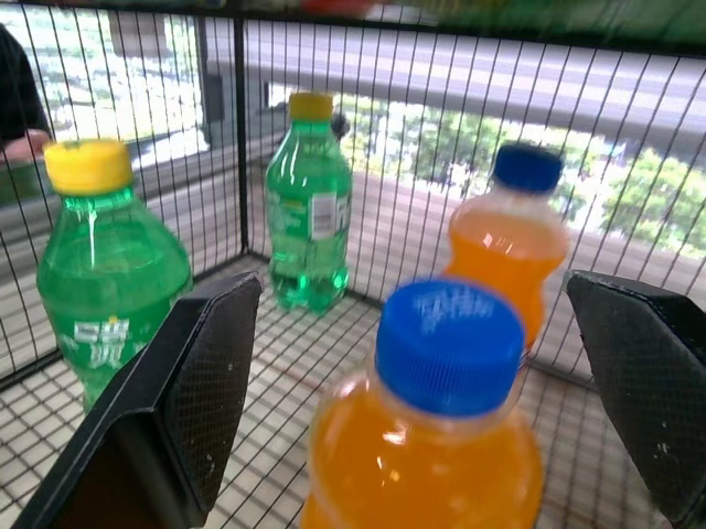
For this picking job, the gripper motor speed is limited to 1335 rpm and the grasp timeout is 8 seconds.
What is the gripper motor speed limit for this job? The gripper motor speed is limited to 1335 rpm.
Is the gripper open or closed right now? It is open.
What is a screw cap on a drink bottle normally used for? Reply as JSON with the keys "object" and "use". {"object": "screw cap", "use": "sealing the bottle so the drink doesn't spill"}
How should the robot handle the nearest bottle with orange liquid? Grip it around the sides with gentle, even pressure and keep it upright so the plastic isn't crushed.
Distance from camera to the spot at pixel <92, 161> minus distance to the blue cap at <450, 347>: what is it? Measure in millimeters. Tell me briefly. Approximately 77mm.
